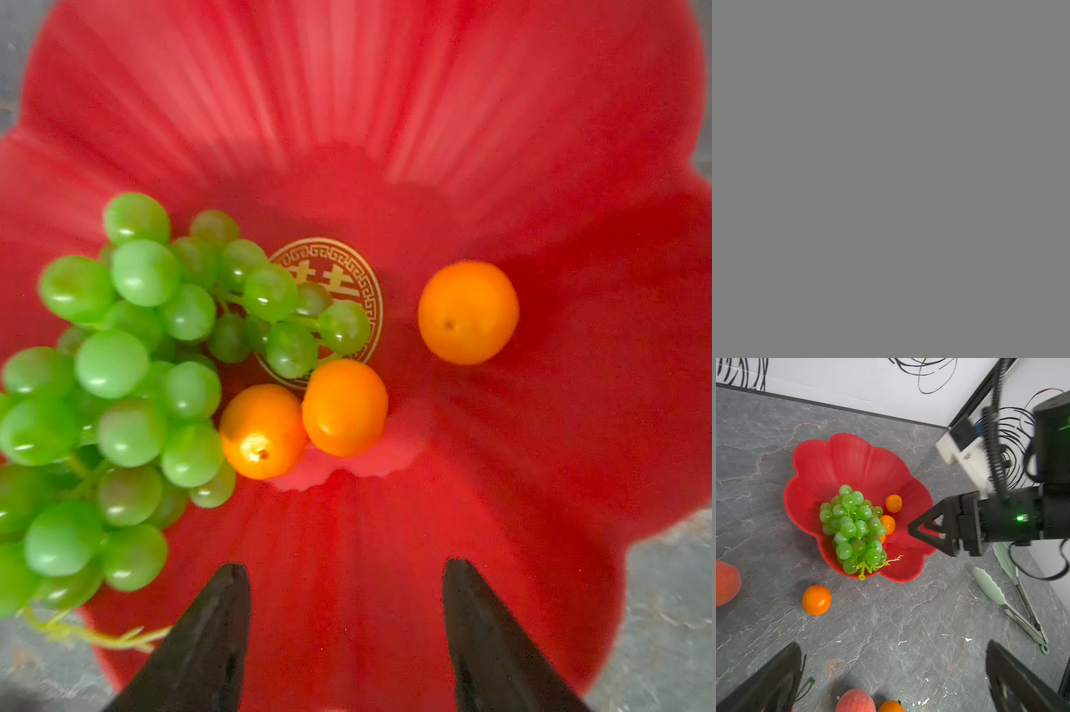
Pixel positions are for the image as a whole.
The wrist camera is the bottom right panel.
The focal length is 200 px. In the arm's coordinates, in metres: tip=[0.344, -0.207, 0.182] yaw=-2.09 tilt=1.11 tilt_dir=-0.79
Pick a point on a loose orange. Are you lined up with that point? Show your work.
Loose orange: at (816, 600)
Spot straight below the gripper: (818, 665)
Gap right in the image: about -0.019 m
Gap up in the image: about 0.059 m
Image right, in the arm's axes = (cos(yaw), sin(yaw)) = (cos(-2.09), sin(-2.09)) = (-0.496, -0.868)
Image up, in the arm's axes = (-sin(yaw), cos(yaw)) = (0.868, -0.496)
Move = gap right * image right + gap up * image up = -0.019 * (-0.496, -0.868) + 0.059 * (0.868, -0.496) = (0.061, -0.013) m
New position = tip + move = (0.344, -0.207) + (0.061, -0.013) = (0.405, -0.220) m
Length of the move = sqrt(0.061^2 + (-0.013)^2) = 0.062 m
Lined up (within 0.02 m)? 0.062 >= 0.02, so no
